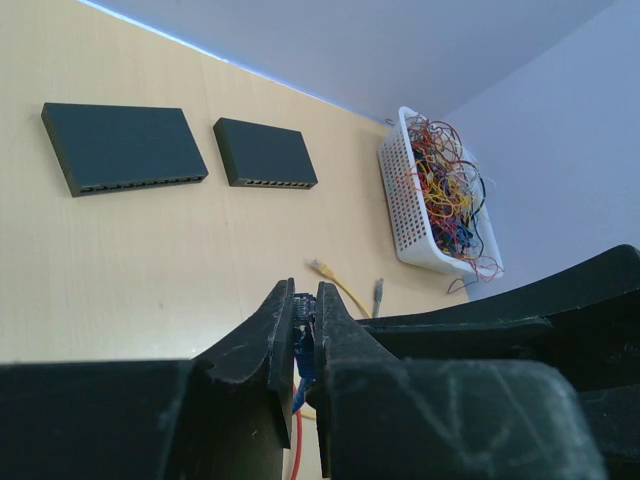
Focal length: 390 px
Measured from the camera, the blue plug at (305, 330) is 12.1 centimetres away.
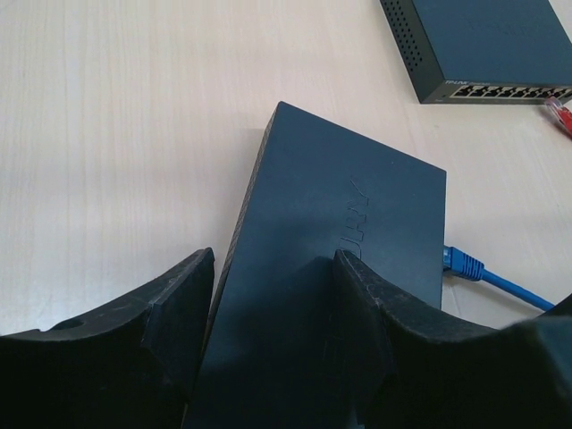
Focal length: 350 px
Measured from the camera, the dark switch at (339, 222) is 14.7 centimetres away.
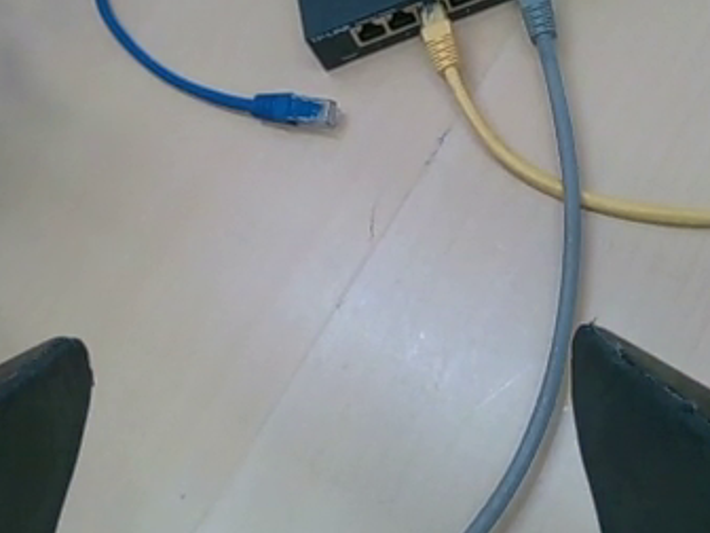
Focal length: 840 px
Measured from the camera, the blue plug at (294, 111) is 37.6 centimetres away.
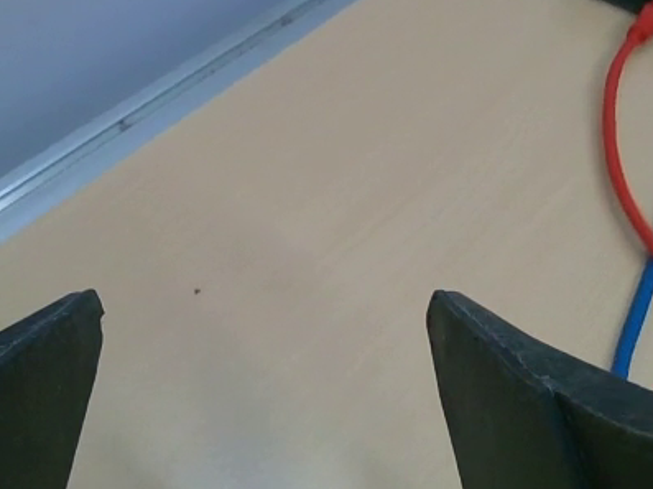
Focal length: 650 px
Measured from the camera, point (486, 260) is 26.6 centimetres away.
